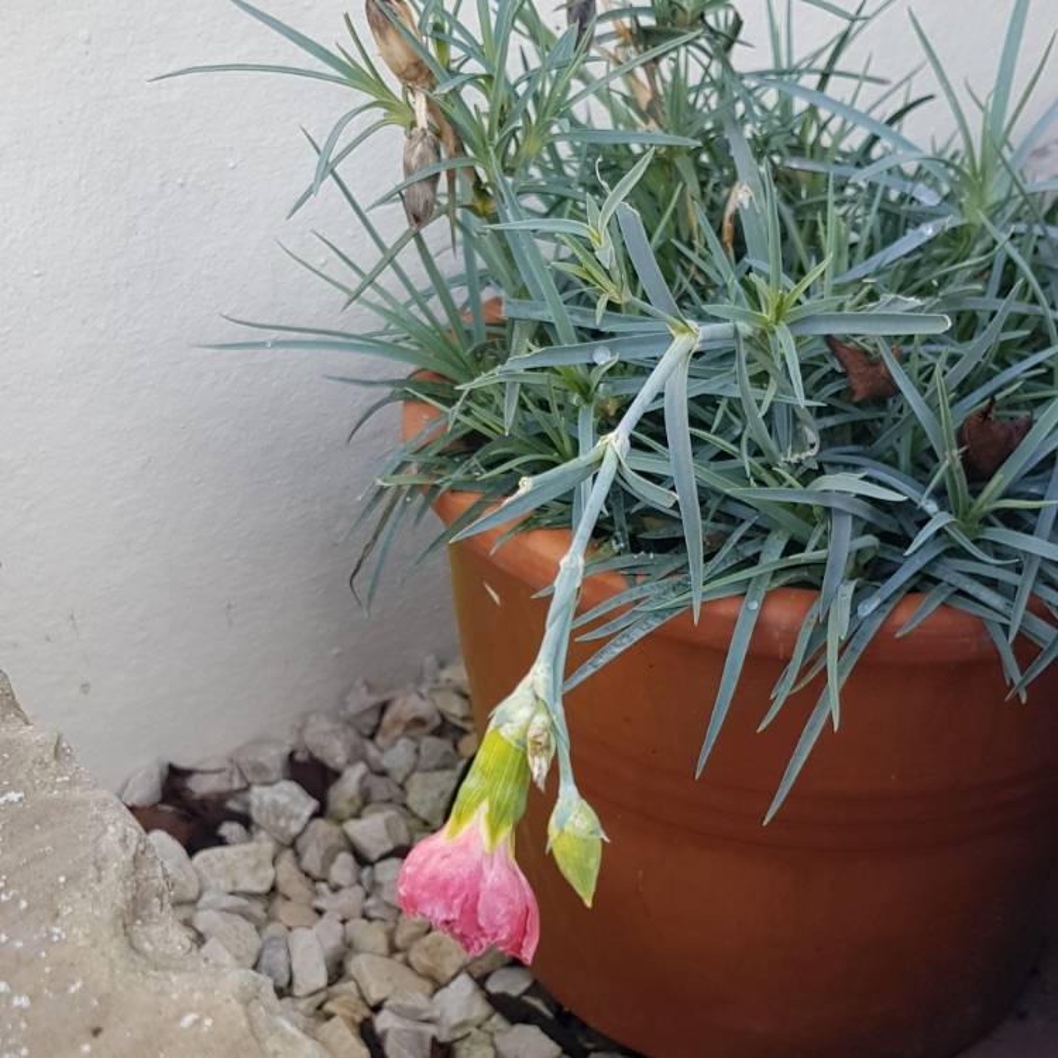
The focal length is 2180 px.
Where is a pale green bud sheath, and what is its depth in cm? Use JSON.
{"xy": [577, 842], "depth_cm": 49.2}
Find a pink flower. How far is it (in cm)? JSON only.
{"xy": [471, 889], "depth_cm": 49.7}
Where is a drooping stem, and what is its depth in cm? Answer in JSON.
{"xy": [587, 526], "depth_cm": 50.4}
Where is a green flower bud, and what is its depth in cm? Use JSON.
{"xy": [493, 787], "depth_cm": 49.5}
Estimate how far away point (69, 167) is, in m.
0.80
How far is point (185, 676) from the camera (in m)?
0.95
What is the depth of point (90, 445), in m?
0.86
